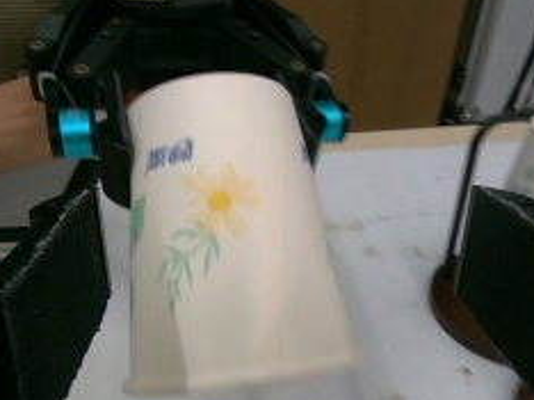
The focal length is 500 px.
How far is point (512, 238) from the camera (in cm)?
8.7
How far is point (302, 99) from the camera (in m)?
0.176
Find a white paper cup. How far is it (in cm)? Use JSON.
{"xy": [238, 321], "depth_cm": 11.4}
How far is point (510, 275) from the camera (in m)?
0.087
